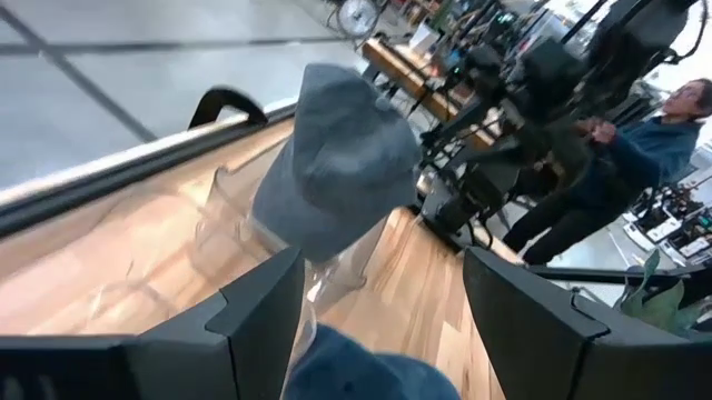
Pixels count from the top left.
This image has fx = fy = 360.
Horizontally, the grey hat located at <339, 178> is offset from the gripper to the left.
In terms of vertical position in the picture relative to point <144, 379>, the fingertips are further up.
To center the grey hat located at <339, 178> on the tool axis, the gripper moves 3.1 cm left and 5.1 cm down.
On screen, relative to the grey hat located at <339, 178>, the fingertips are lower.
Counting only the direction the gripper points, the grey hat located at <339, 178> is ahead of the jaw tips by 27.4 cm.
